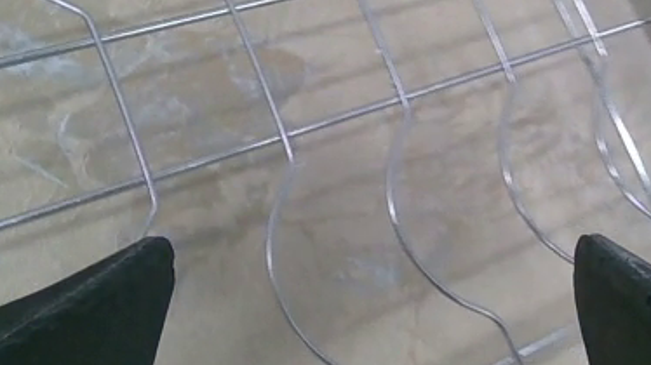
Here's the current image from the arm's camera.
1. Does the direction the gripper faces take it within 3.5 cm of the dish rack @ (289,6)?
no
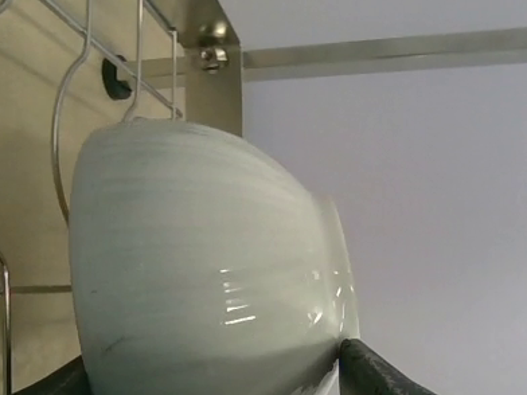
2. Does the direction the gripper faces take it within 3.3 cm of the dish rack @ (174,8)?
no
